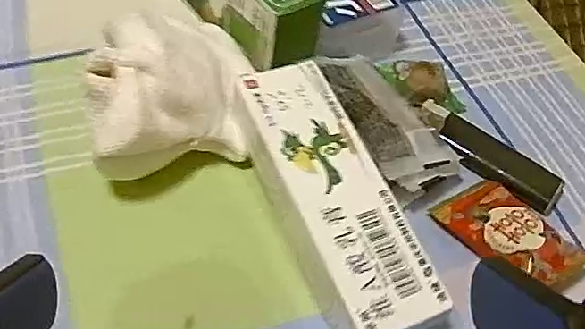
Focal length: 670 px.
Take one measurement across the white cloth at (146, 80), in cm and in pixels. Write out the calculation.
Actual span: about 8.0 cm
Opposite edges: (87, 88), (251, 68)
Span in pixels = sqrt((251 - 87)^2 + (88 - 68)^2) = 165 px
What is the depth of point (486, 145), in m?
0.312
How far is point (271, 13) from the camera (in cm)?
30.4
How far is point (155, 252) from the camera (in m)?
0.267
